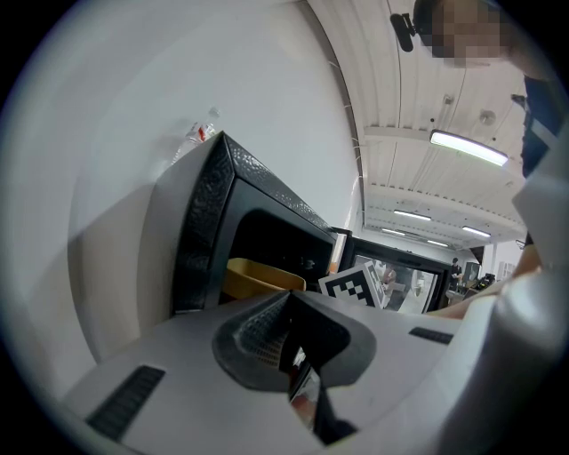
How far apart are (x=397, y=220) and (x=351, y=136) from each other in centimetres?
407.4

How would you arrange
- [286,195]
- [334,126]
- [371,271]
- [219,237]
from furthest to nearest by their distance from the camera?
[334,126] → [371,271] → [286,195] → [219,237]

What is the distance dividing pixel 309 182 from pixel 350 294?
0.879 metres

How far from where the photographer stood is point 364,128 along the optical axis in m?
1.634

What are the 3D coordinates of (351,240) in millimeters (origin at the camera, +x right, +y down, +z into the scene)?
(167, 38, 326)

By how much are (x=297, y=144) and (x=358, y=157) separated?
85.05 inches

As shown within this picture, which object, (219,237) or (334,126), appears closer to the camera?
(219,237)

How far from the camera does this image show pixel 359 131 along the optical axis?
1587 millimetres

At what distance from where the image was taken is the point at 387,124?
4.645 feet

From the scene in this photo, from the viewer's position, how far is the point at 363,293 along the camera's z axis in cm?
13.9

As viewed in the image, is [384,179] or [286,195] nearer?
[286,195]

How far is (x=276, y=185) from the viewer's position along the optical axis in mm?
115

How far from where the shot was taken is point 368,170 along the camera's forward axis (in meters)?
2.685

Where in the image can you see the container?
(257,280)

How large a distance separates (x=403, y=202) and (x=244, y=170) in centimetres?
491.2

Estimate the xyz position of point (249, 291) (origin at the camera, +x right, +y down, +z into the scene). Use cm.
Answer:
(-5.9, 10.4, 19.3)

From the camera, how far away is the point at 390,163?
7.069 feet

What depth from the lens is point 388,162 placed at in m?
2.149
